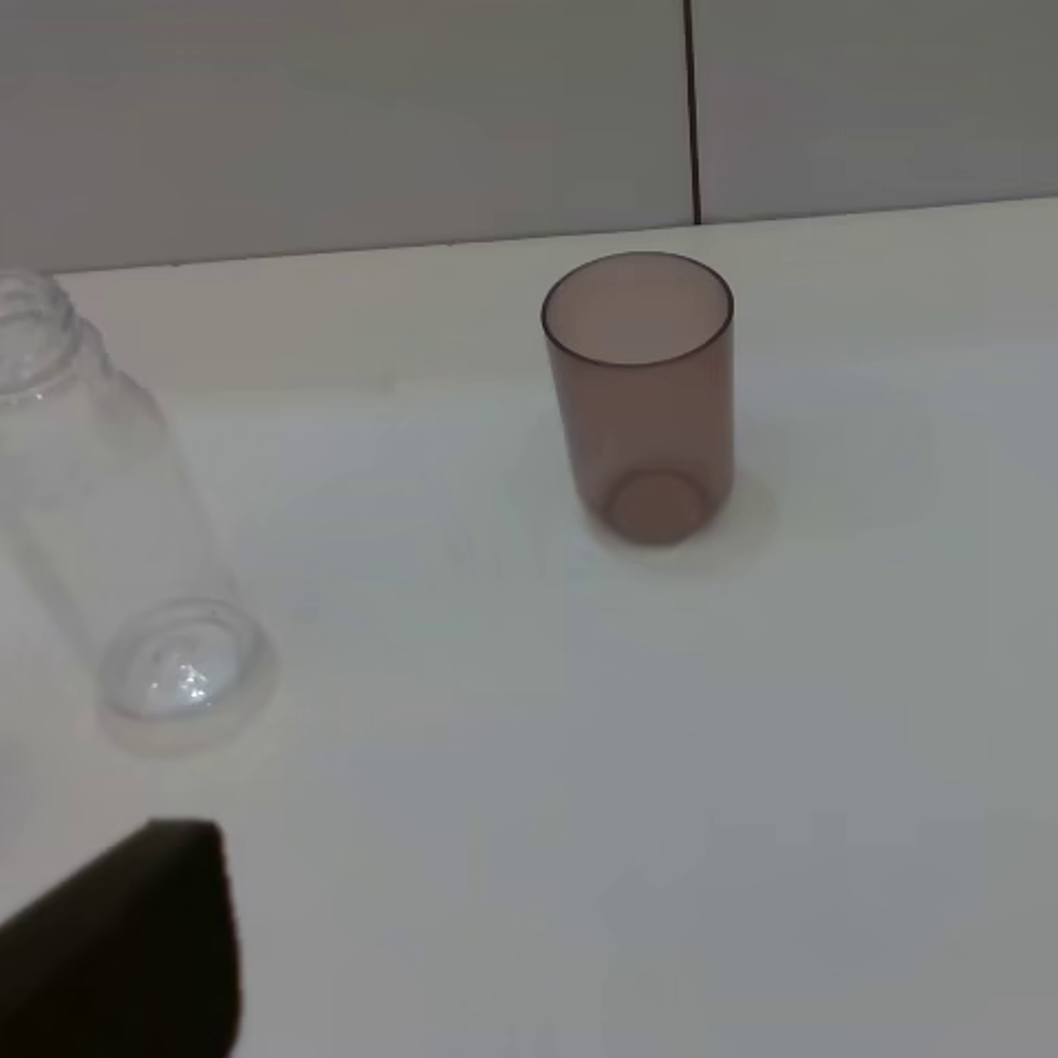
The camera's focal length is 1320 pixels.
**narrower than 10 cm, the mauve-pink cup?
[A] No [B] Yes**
B

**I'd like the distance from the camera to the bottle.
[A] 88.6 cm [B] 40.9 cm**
B

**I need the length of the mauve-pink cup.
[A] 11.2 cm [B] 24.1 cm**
A

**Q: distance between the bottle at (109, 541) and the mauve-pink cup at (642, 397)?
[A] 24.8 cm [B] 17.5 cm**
B

